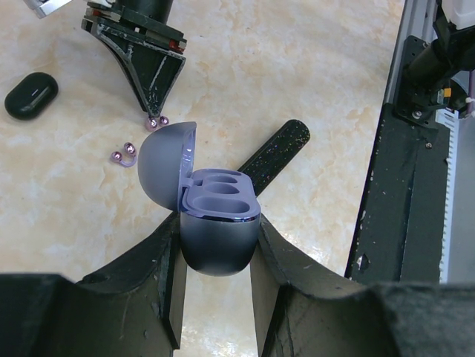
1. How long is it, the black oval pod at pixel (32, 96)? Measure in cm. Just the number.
6.6
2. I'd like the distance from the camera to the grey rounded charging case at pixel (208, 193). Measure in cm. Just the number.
11.1
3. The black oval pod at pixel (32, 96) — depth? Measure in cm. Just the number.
36.7
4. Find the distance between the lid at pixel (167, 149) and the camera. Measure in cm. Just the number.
10.5
